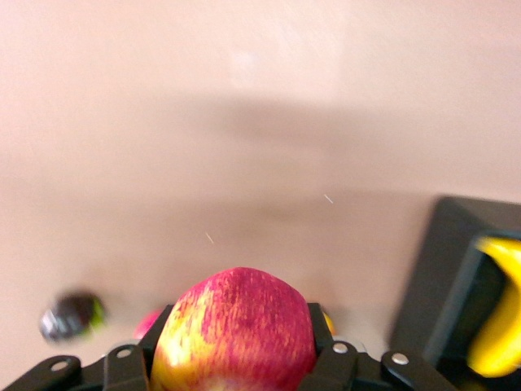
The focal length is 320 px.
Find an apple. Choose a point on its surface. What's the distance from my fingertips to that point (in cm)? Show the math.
Where the fingertips would meet: at (243, 318), depth ≈ 16.4 cm
Apple: at (234, 331), depth ≈ 10.6 cm
Forward = object depth - fingertip depth = 10.6 - 16.4 = -5.8 cm
Right of the fingertips ≈ 0.1 cm
Down from the fingertips ≈ -1.8 cm
Total distance = √(forward² + right² + down²) = √((-5.8)² + 0.1² + (-1.8)²) = 6.1 cm
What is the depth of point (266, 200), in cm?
35.3
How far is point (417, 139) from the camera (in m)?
0.315
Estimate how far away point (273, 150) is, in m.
0.330
